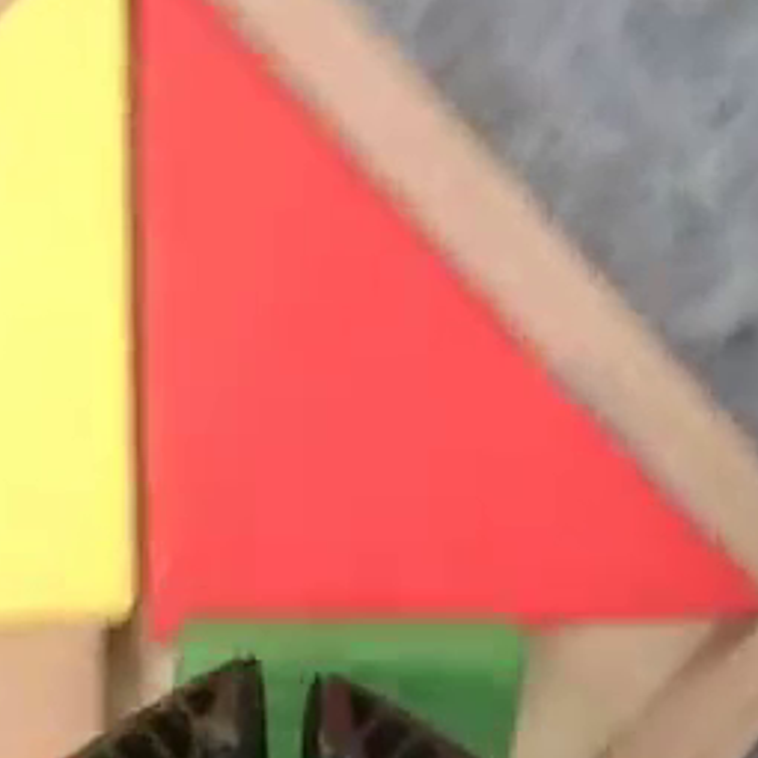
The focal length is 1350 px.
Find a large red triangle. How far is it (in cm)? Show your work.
Pixel: (361, 450)
Endpoints: (147, 568), (456, 277)
Size in the image = √((456 - 147)² + (568 - 277)²) = 424 px
True size ≈ 4.5 cm
Distance = focal length · true size / size in the image = 1350 · 4.5 / 424 = 14.3 cm
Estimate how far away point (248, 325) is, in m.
0.140
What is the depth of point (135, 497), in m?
0.140
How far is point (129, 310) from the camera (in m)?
0.137
